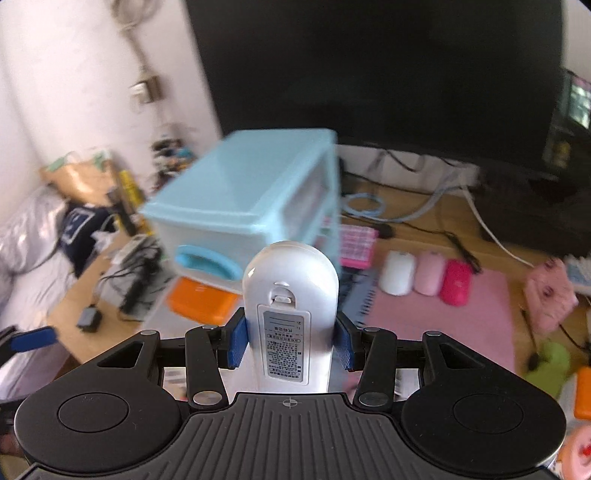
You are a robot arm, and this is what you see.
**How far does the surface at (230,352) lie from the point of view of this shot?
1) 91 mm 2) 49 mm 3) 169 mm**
1

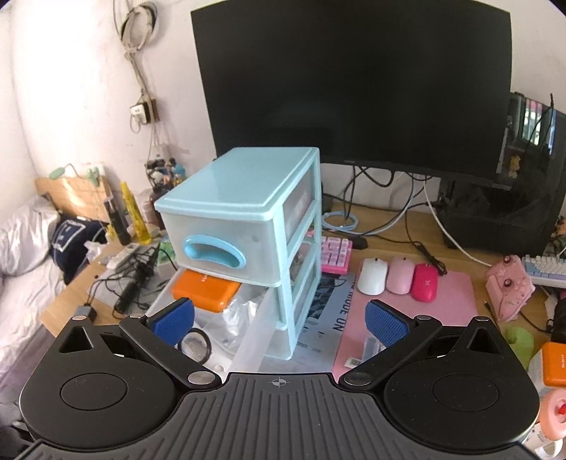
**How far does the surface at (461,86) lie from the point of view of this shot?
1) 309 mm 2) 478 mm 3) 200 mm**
1

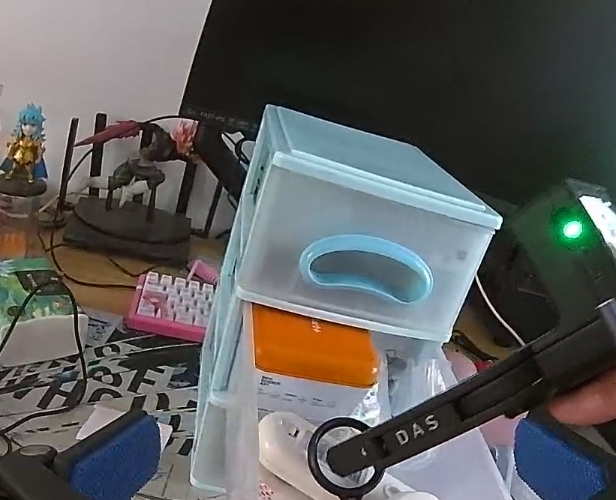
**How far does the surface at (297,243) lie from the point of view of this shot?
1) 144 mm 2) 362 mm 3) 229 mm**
2

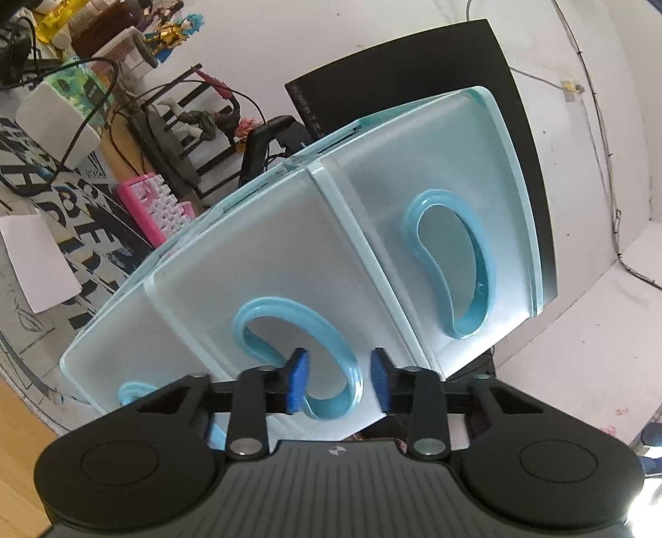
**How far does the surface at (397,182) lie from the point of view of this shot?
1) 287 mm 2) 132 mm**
2

